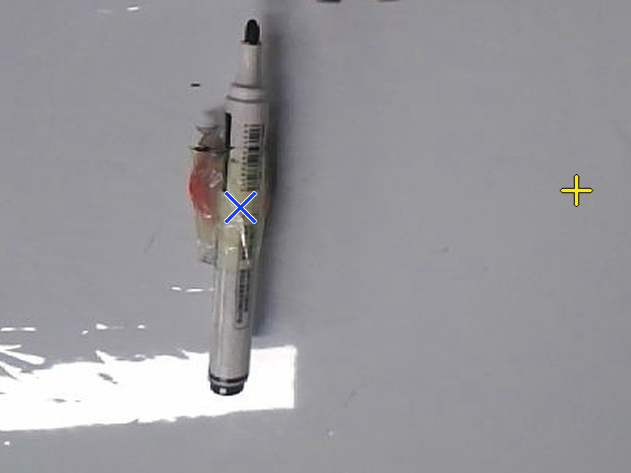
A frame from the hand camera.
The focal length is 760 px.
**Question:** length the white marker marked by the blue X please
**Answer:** 5.3in

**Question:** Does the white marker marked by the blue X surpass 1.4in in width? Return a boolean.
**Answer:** False

